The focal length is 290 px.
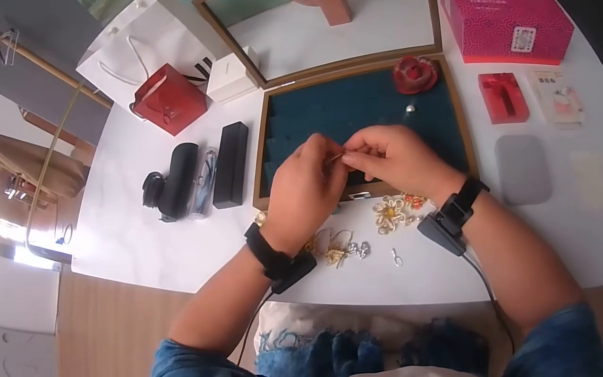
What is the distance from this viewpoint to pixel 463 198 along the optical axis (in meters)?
0.30

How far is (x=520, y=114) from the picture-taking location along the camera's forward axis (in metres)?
0.34

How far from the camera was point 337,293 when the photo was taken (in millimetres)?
394

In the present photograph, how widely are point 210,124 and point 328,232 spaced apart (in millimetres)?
410

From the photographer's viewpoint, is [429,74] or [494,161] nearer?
[494,161]

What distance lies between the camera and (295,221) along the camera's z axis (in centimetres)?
33.3

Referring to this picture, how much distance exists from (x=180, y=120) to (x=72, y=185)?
737 mm

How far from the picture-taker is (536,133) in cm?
32.9

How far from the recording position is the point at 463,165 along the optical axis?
0.36 meters

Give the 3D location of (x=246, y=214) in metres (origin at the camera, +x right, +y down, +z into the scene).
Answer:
(-0.099, 0.045, 0.514)

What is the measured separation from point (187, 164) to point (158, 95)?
0.19 m

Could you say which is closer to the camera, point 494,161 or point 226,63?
point 494,161

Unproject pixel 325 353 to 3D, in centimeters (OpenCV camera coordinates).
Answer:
(3.4, 24.0, 37.5)

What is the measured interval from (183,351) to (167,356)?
2.2cm

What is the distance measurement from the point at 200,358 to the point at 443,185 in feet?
1.15

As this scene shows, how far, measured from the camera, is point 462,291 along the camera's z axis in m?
0.35

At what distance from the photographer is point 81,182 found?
968 mm

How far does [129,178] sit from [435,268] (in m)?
0.81

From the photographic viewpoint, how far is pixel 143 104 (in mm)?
595

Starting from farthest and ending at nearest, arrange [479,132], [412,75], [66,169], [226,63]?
[66,169] > [226,63] > [412,75] > [479,132]

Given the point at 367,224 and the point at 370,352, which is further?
the point at 367,224

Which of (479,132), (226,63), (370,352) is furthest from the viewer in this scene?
(226,63)

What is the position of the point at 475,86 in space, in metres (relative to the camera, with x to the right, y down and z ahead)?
(0.296, -0.186, 0.417)
